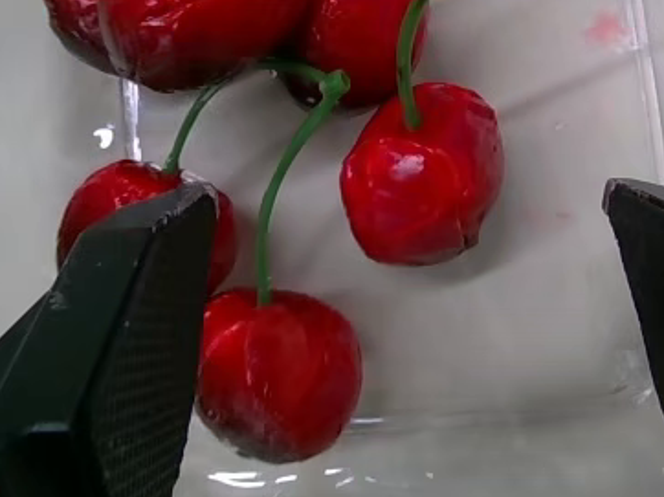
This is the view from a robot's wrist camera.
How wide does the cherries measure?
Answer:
2.6 centimetres
